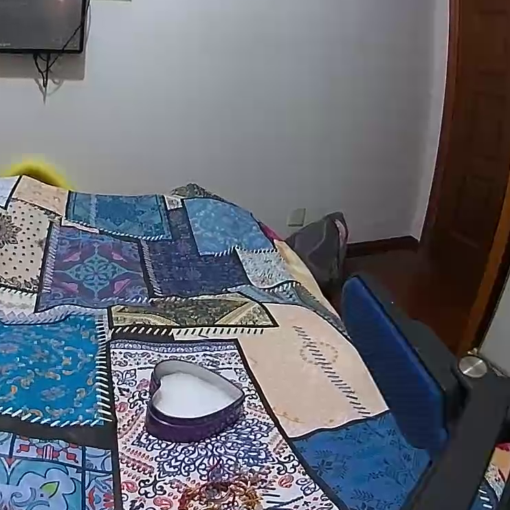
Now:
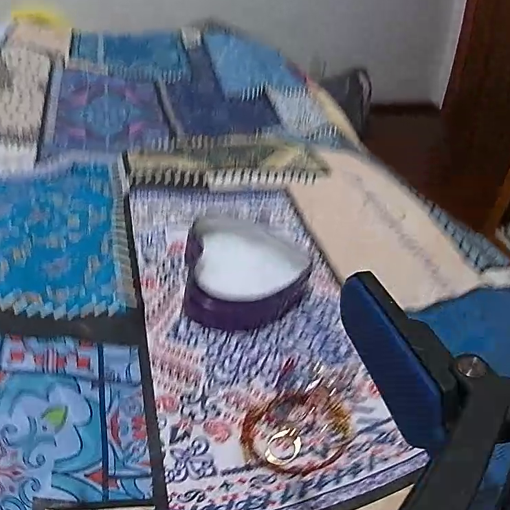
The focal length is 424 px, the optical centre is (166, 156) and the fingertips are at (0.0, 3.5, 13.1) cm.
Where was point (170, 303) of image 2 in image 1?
[136, 421]
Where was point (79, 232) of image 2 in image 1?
[71, 368]
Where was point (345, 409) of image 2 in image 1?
[257, 494]
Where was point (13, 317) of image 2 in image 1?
[21, 422]
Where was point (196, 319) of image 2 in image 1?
[154, 433]
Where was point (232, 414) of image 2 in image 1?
[174, 493]
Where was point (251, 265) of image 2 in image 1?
[197, 396]
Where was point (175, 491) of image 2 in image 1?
out of view
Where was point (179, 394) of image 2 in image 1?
[137, 480]
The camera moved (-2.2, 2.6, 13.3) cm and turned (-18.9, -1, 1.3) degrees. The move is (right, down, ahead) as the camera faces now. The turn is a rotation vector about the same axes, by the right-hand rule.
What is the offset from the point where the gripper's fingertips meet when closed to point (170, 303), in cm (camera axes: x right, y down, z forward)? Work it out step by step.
In image 1: (136, 421)
Lens distortion: too large to triangulate
Estimated depth ≈ 30.4 cm
Right of the camera ≈ 0.3 cm
Down from the camera ≈ 11.0 cm
From the fingertips = (right, down, depth) − fingertips = (0.3, 11.0, 30.4) − (0.0, 3.5, 13.1) = (0.3, 7.5, 17.3) cm
Between the fingers? no
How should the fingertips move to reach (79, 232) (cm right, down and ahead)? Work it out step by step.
In image 1: (71, 368)
Lens distortion: too large to triangulate
Estimated depth ≈ 38.5 cm
Right of the camera ≈ -8.1 cm
Down from the camera ≈ 7.1 cm
From the fingertips = (right, down, depth) − fingertips = (-8.1, 7.1, 38.5) − (0.0, 3.5, 13.1) = (-8.1, 3.6, 25.4) cm
Between the fingers? no
